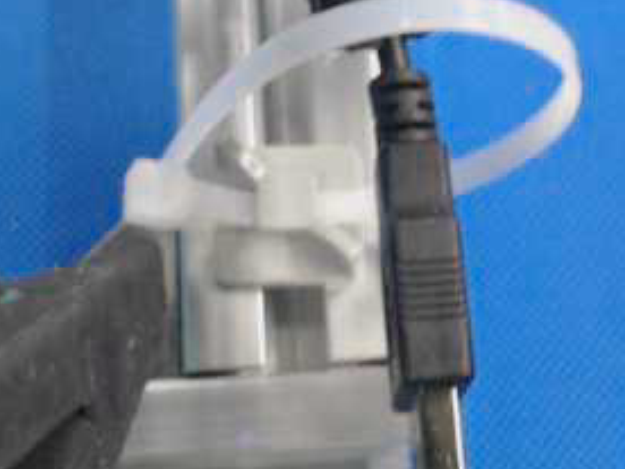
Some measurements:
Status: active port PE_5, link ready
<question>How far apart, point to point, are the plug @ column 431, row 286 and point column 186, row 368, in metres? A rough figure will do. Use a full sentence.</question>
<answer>A straight line from the plug @ column 431, row 286 to point column 186, row 368 would be 0.05m long.</answer>
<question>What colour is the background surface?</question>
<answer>Blue</answer>
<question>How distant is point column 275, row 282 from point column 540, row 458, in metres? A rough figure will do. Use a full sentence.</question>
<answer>Point column 275, row 282 lies at a distance from point column 540, row 458 of about 0.05m.</answer>
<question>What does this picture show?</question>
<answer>A close-up of a looped cable tie held by a clip on a metal rail, with a cable connector beside it and part of a gripper at the left edge.</answer>
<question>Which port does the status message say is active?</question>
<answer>PE_5</answer>
